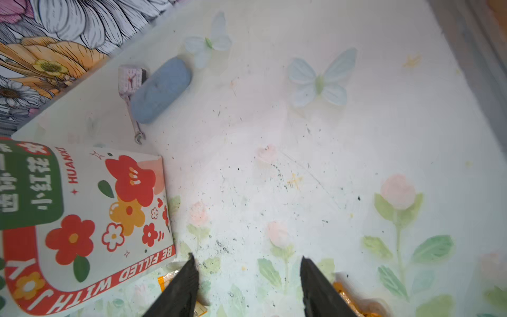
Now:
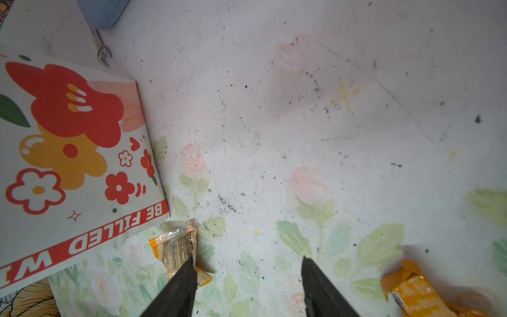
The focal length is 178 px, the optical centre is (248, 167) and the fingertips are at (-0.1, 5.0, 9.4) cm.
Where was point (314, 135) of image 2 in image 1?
[279, 201]
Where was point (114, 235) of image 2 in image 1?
[142, 269]
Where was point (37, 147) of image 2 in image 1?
[115, 209]
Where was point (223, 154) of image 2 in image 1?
[221, 210]
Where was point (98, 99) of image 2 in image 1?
[143, 175]
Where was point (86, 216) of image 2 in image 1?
[132, 254]
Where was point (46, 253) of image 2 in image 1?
[110, 279]
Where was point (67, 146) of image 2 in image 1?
[128, 207]
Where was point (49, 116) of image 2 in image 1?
[122, 189]
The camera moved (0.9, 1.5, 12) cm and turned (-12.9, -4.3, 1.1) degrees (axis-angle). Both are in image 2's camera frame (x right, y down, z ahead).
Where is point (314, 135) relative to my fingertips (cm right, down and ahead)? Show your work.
Same point in image 1: (279, 201)
Lens distortion: small, but non-square pixels can throw off triangulation
Depth ≈ 18.5 cm
Right of the camera ≈ 6.9 cm
Down from the camera ≈ -3.1 cm
From the fingertips = (right, down, depth) - fingertips = (6.9, -3.1, 18.5) - (-0.1, 5.0, 9.4) = (7.0, -8.1, 9.1) cm
Between the fingers? no
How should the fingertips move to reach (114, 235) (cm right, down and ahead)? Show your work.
Same point in image 1: (142, 269)
Lens distortion: small
Without the rotation = (142, 269) rotated by (12.9, 4.3, -1.1) degrees = (169, 220)
Disparity in x = 169 - 114 = 55 px
Pixels from centre = 169 - 248 = -79 px
Depth = (focal length * move right - pixels from centre * move ahead) / disparity = (178 * 0.9 - (-79) * 12) / 55 = (160.2 - (-948)) / 55 = 1108.2 / 55 = 20.1 cm
Right of the camera ≈ -15.1 cm
Down from the camera ≈ 7.1 cm
From the fingertips = (right, down, depth) - fingertips = (-15.1, 7.1, 20.1) - (-0.1, 5.0, 9.4) = (-15.0, 2.1, 10.7) cm
Between the fingers? no
